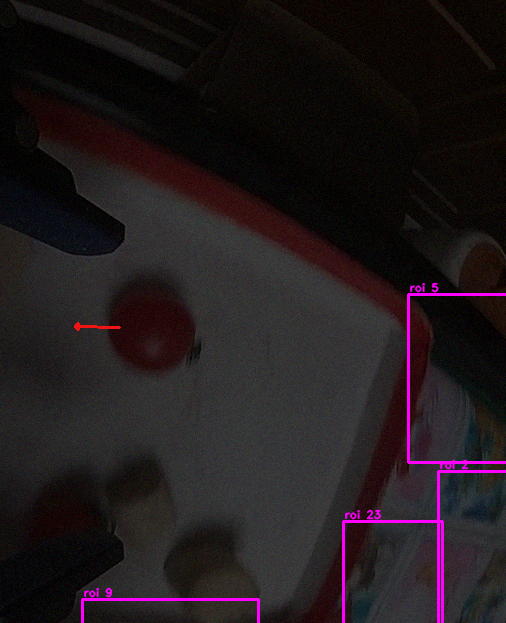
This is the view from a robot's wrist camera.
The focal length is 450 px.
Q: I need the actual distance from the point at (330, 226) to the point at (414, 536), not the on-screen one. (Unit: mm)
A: Approximately 222 millimeters
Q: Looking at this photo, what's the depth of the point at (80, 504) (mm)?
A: Approximately 148 millimeters
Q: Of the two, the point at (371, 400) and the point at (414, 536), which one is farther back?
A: The point at (414, 536)
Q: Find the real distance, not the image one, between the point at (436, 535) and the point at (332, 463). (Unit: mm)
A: Approximately 148 millimeters
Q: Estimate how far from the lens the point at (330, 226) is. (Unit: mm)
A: Approximately 238 millimeters
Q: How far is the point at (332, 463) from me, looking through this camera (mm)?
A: Approximately 231 millimeters
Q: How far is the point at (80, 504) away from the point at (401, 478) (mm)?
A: Approximately 207 millimeters
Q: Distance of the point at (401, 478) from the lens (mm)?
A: Approximately 269 millimeters
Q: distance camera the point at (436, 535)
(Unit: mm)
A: Approximately 296 millimeters
